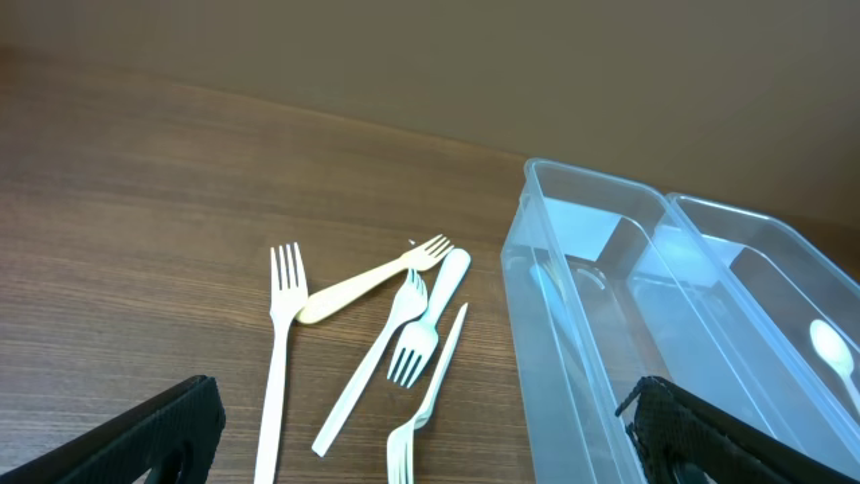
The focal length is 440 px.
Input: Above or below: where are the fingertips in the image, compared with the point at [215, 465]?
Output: The fingertips appear above the point at [215, 465] in the image.
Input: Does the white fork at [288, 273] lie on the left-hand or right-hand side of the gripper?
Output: Left for the white fork at [288, 273].
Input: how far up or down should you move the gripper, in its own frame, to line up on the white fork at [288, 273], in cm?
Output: Go 8.9 centimetres down.
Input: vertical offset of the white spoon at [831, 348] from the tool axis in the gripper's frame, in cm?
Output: Shift 17.0 centimetres down.
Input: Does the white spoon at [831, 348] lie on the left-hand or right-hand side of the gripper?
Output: Right for the white spoon at [831, 348].
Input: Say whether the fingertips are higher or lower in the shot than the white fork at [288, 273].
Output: The fingertips are lower in the shot.
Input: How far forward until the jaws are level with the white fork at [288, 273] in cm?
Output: 20.8 centimetres from the fingertips.
